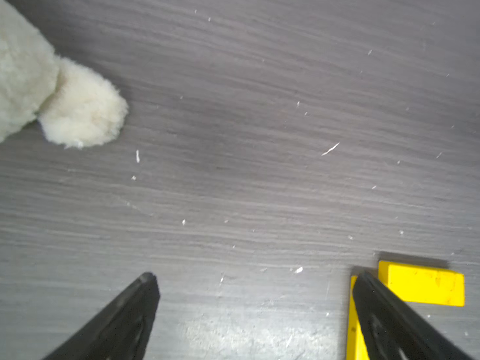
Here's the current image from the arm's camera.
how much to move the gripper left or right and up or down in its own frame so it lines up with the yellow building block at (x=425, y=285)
Move the gripper 17.2 cm right and 10.8 cm down.
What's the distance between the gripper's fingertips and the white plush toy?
Looks like 17.4 cm.
